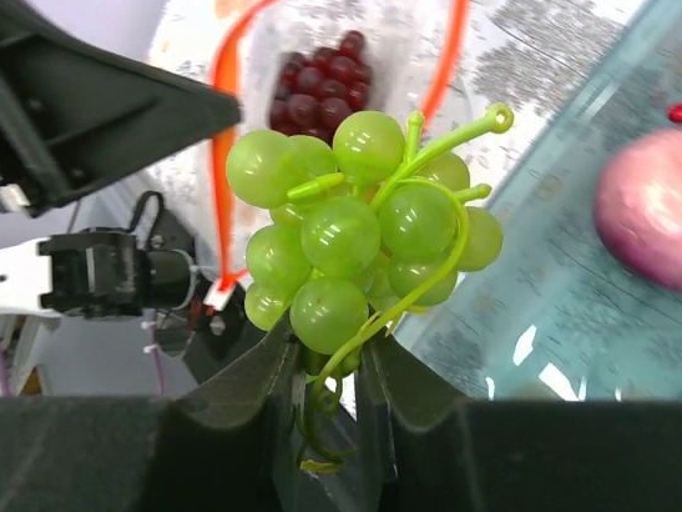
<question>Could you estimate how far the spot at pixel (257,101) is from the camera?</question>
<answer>48.7cm</answer>
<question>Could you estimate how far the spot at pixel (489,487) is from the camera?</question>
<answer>3.1cm</answer>
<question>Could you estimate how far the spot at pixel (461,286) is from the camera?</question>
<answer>34.2cm</answer>
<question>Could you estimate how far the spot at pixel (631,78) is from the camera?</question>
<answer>28.3cm</answer>
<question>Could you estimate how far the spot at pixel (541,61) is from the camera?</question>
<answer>31.5cm</answer>
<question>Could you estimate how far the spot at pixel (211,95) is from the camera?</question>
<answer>21.2cm</answer>
